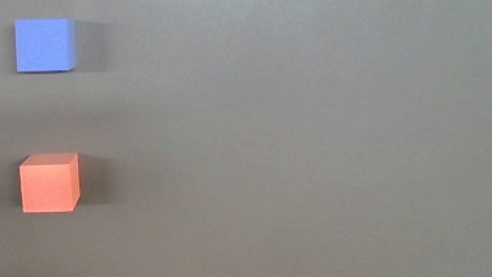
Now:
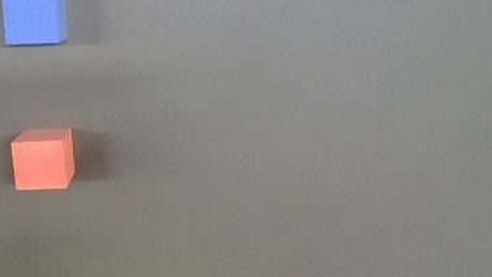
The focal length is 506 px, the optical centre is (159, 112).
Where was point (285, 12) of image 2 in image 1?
[284, 43]
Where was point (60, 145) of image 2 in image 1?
[67, 168]
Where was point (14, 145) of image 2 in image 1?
[23, 168]
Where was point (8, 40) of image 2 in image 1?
[19, 68]
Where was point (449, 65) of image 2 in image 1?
[442, 95]
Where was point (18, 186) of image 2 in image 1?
[25, 209]
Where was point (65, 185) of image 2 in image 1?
[71, 208]
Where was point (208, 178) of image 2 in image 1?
[210, 203]
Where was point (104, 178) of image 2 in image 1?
[109, 202]
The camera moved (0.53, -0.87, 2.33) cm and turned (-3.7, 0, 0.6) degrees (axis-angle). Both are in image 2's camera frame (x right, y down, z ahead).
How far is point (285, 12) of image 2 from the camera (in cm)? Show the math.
Same point in image 1: (284, 43)
Lens distortion: small
Corrected for the turn = (284, 43) rotated by (3.7, 0, -0.6) degrees = (284, 8)
Parallax in y = 8 - 12 = -4 px, too small to triangulate
Depth: about 60.9 cm
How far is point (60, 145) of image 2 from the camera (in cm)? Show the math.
Same point in image 1: (67, 168)
Lens distortion: small
Corrected for the turn = (67, 168) rotated by (3.7, 0, -0.6) degrees = (68, 136)
Parallax in y = 136 - 145 = -9 px, too small to triangulate
Depth: about 58.9 cm
